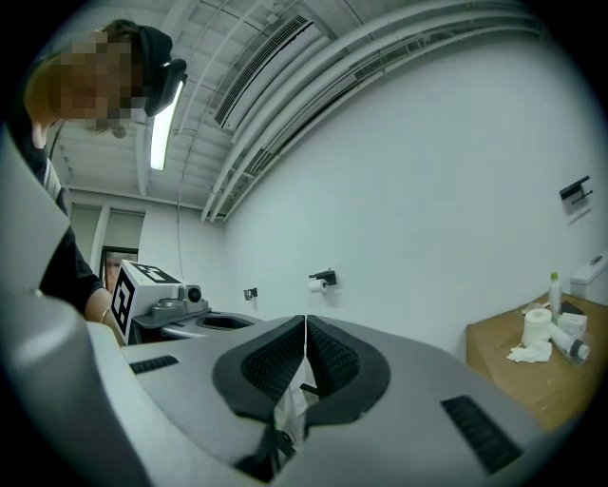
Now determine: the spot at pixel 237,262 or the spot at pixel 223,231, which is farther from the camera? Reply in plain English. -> Between the spot at pixel 223,231 and the spot at pixel 237,262, the one that lies farther from the camera is the spot at pixel 223,231.
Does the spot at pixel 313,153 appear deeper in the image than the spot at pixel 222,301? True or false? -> false
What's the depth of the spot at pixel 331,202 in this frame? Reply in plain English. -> The spot at pixel 331,202 is at a depth of 1.05 meters.
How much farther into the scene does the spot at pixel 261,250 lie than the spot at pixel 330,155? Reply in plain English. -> Relative to the spot at pixel 330,155, the spot at pixel 261,250 is further back by 0.54 meters.
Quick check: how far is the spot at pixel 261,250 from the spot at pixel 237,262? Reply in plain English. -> The segment joining the spot at pixel 261,250 and the spot at pixel 237,262 has a length of 0.72 meters.
